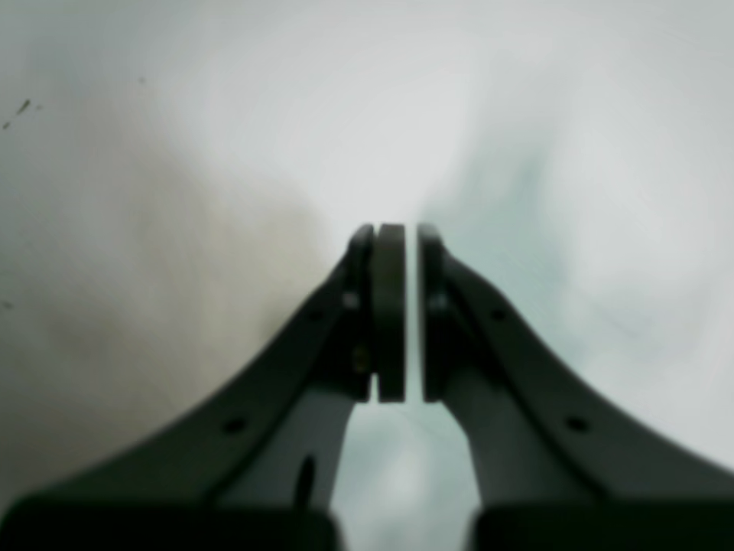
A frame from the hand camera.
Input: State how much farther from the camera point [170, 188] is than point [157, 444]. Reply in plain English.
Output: About 18.7 cm further away.
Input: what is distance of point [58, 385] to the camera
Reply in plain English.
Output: It's roughly 23.0 cm from the lens.
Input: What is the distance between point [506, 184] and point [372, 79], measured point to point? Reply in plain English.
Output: I'd say 9.7 cm.
